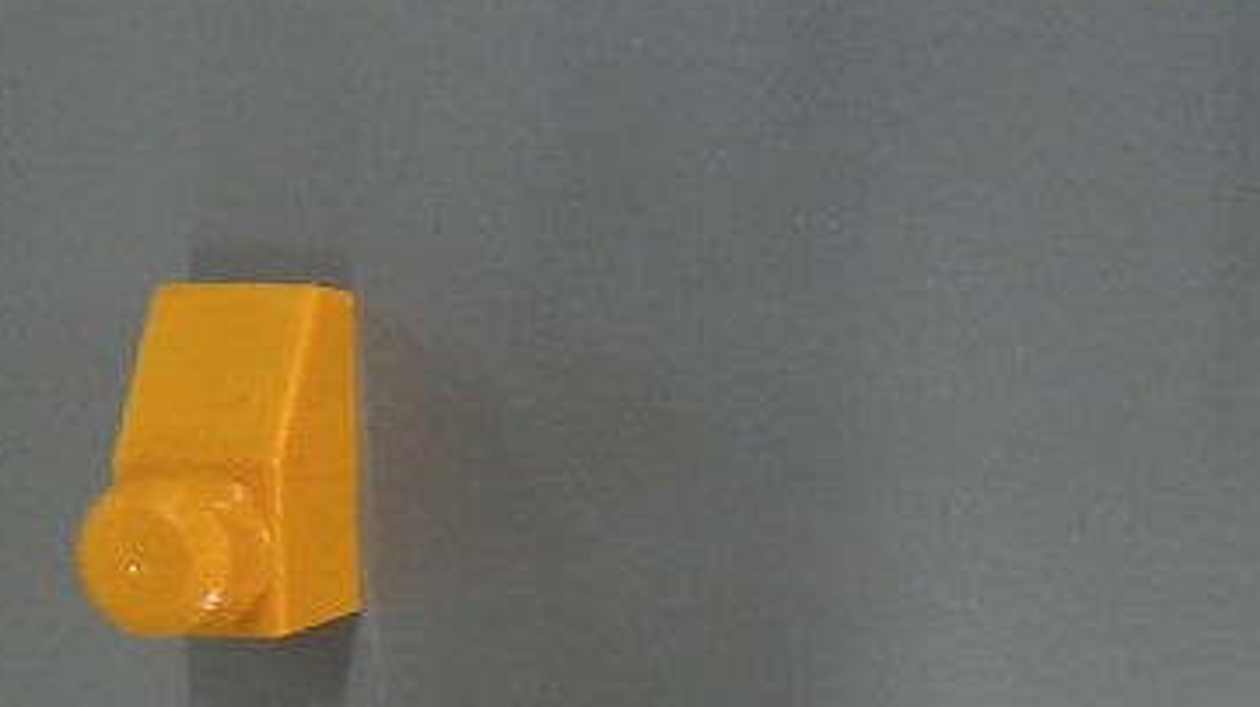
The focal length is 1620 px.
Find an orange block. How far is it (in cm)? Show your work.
Pixel: (222, 530)
Edge pixels: (113, 460), (355, 460)
Apparent size = 355 − 113 = 242 px
Actual size ≈ 4.4 cm
Depth = focal length × actual size ÷ apparent size = 1620 × 4.4 ÷ 242 = 29.5 cm
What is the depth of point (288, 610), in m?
0.29
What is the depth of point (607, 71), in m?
0.31
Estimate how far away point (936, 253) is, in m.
0.31
